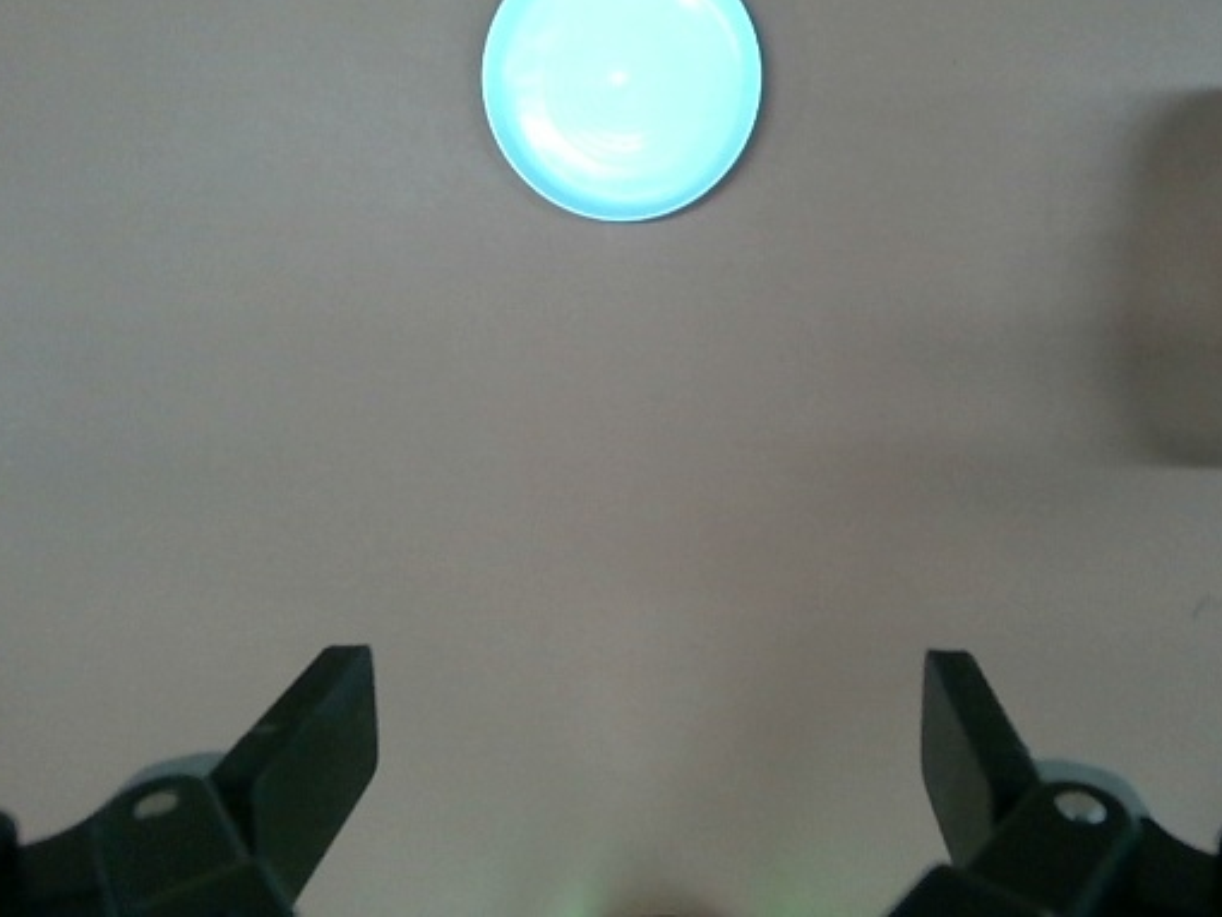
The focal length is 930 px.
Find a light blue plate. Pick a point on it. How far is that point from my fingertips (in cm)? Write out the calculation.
Where the fingertips would meet: at (647, 702), depth: about 16.4 cm
Light blue plate: at (620, 78), depth: about 62.2 cm
Ahead = object depth - fingertip depth = 62.2 - 16.4 = 45.8 cm
Right of the fingertips: about -4.7 cm
Down from the fingertips: about -24.5 cm
Total distance = sqrt(ahead^2 + right^2 + down^2) = sqrt(45.8^2 + (-4.7)^2 + (-24.5)^2) = 52.2 cm
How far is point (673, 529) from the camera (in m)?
0.67
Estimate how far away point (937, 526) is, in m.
0.66
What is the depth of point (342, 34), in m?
0.63
